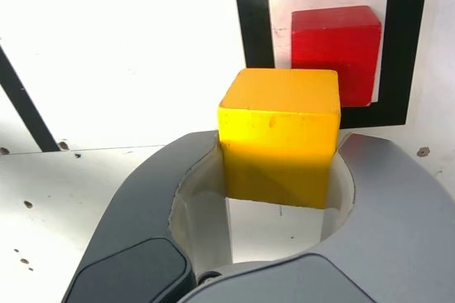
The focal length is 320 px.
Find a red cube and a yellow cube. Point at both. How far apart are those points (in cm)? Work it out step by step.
Red cube: pixel (332, 39), depth ≈ 14.8 cm
Yellow cube: pixel (278, 114), depth ≈ 10.1 cm
Offset in the image plane ≈ 5.4 cm
Depth offset = 14.8 − 10.1 = 4.7 cm
Distance = √(offset in the image plane² + depth offset²) = √(5.4² + 4.7²) = 7.2 cm
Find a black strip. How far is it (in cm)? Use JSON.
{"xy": [21, 97], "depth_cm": 24.9}
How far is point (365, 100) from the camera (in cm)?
16.2
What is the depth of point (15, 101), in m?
0.253
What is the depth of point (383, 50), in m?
0.183
